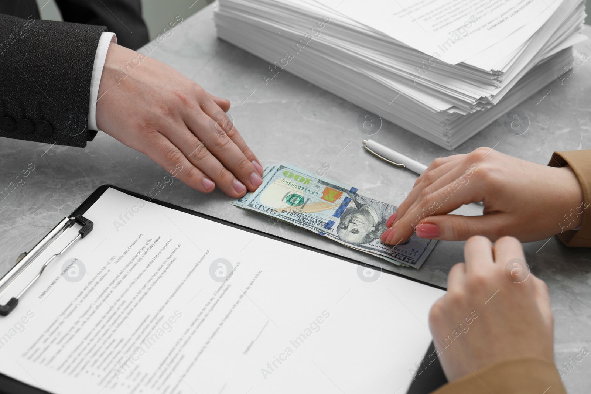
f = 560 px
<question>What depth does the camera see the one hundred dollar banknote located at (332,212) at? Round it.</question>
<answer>About 41 centimeters.</answer>
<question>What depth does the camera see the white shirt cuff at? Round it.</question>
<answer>About 43 centimeters.</answer>
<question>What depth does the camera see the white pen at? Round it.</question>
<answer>About 45 centimeters.</answer>
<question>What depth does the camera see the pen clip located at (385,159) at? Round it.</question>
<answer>About 45 centimeters.</answer>
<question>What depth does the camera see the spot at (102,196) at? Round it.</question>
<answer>About 42 centimeters.</answer>
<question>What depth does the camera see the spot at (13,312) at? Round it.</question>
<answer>About 35 centimeters.</answer>
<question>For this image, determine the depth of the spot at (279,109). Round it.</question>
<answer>Depth: 50 centimeters.</answer>
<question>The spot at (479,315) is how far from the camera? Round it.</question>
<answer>The camera is 31 centimeters from the spot at (479,315).</answer>
